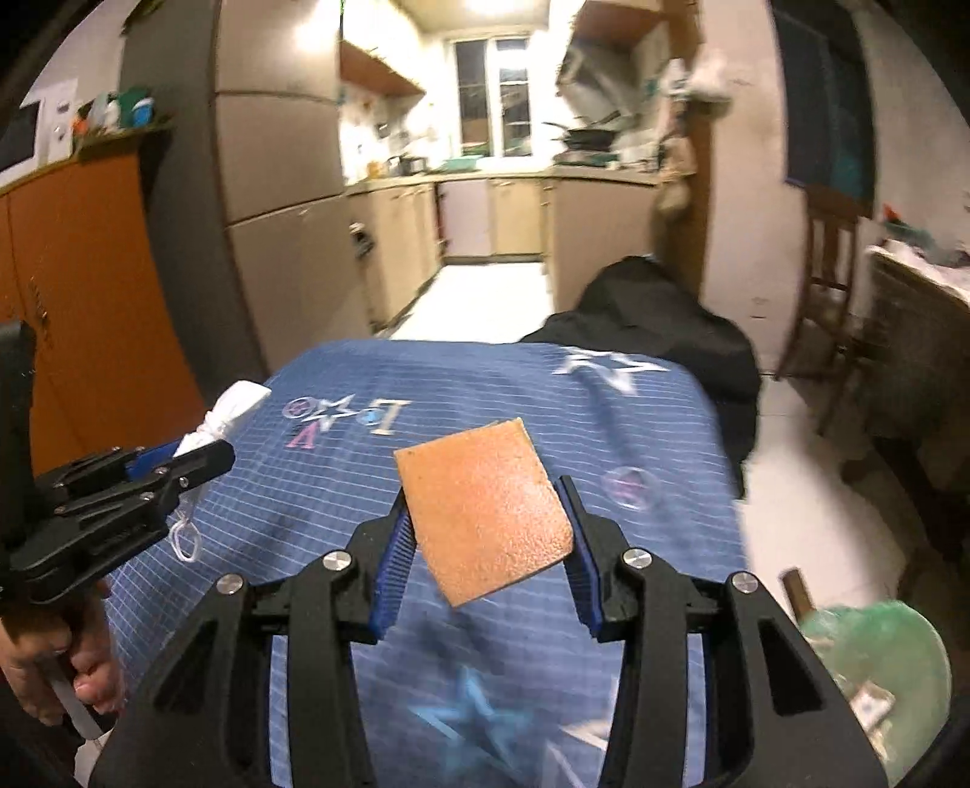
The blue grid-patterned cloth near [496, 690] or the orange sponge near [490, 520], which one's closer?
orange sponge
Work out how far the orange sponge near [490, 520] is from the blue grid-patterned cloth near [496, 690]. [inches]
6
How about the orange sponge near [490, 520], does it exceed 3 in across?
no
